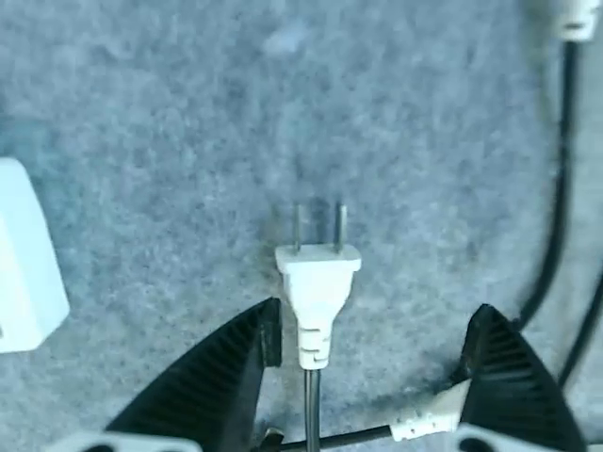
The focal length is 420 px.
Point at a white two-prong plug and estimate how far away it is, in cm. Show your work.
Pixel: (317, 272)
Edge pixels: (285, 293), (352, 277)
Size in pixels = sqrt((352 - 285)**2 + (293 - 277)**2) = 69 px
Real size ~ 1.9 cm
Depth = focal length * real size / size in pixels = 420 * 1.9 / 69 = 11.6 cm
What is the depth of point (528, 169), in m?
0.130
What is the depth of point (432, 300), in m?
0.141
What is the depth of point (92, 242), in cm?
12.1
